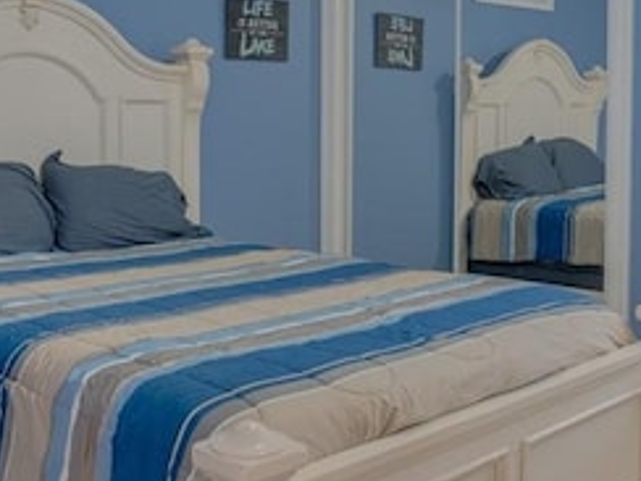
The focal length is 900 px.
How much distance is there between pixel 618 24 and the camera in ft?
11.1

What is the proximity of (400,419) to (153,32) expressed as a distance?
2.53m

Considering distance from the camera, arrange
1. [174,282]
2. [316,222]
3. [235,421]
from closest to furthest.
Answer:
[235,421] < [174,282] < [316,222]

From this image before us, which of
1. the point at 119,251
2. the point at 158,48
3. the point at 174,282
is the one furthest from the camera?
the point at 158,48

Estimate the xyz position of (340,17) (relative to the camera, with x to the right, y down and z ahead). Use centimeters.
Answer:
(10, -110, 437)

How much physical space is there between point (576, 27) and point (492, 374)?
6.81 ft

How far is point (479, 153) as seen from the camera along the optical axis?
13.0ft

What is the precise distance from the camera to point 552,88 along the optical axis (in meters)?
3.70

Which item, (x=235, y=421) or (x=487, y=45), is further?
(x=487, y=45)

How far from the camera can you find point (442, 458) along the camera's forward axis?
1787 millimetres

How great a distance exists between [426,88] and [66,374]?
272 cm

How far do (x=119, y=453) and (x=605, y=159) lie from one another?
8.18 feet

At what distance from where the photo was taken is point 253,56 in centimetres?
415

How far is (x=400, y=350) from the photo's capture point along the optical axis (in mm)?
1903

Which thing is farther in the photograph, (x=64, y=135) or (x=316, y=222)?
(x=316, y=222)

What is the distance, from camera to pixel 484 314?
7.25 ft

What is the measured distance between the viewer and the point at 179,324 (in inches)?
81.4

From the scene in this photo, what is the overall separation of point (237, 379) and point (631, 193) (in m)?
2.27

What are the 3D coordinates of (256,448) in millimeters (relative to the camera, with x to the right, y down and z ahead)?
(-97, 302, 1367)

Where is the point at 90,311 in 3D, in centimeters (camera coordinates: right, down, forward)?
(-56, 17, 218)

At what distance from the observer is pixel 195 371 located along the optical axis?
1.70m

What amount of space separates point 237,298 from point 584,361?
2.83 ft

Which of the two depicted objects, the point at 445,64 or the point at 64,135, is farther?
the point at 445,64
